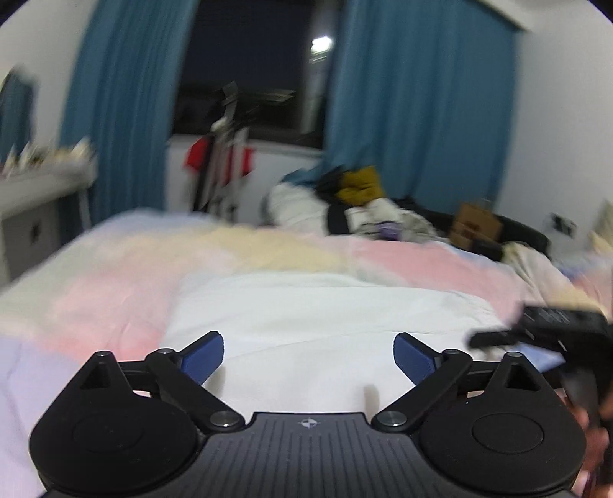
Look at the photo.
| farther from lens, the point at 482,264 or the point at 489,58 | point at 489,58 |
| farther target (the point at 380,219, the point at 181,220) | point at 380,219 |
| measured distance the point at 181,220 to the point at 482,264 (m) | 0.83 |
